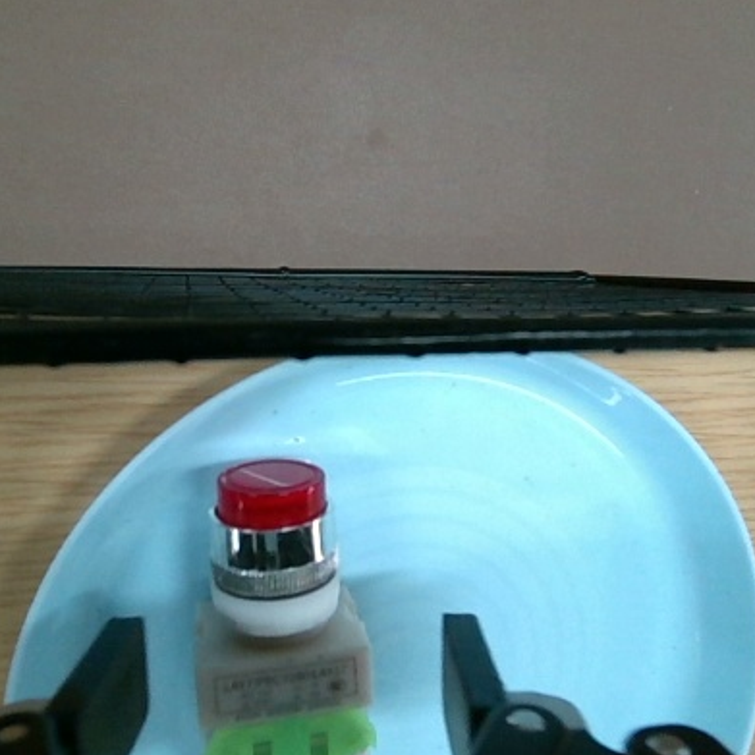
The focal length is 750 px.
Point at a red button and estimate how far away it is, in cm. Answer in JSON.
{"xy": [265, 493], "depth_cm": 16.0}
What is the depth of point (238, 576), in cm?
15.9
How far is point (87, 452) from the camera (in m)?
0.170
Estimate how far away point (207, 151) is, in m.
0.322
